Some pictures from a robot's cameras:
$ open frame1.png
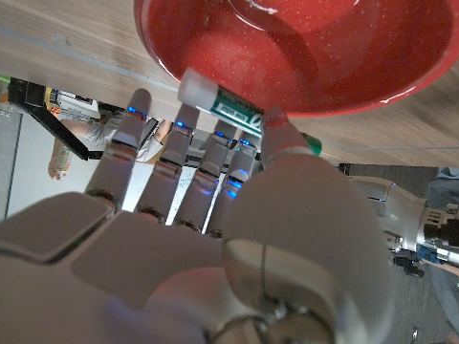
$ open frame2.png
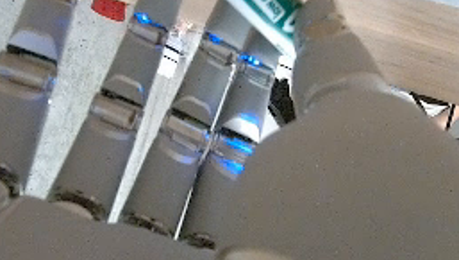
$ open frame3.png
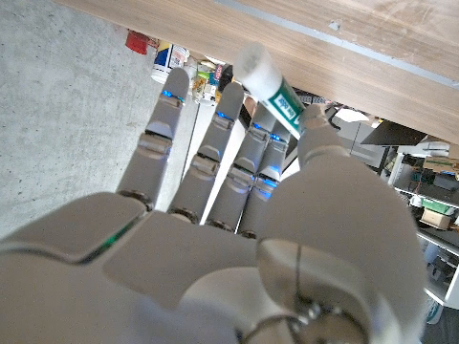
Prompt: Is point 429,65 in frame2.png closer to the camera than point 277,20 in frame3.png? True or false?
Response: False

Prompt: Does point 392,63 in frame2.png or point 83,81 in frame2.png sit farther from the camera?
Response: Point 83,81 in frame2.png

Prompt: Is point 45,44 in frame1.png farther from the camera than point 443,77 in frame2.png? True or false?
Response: False

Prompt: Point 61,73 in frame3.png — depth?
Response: 69.9 cm

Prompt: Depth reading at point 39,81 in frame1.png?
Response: 44.4 cm

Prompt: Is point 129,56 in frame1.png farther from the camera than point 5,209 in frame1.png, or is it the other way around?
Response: Point 5,209 in frame1.png

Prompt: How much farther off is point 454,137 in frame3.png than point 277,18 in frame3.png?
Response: 17.6 cm

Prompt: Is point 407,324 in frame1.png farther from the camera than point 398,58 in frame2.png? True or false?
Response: True

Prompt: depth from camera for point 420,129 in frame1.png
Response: 33.9 cm

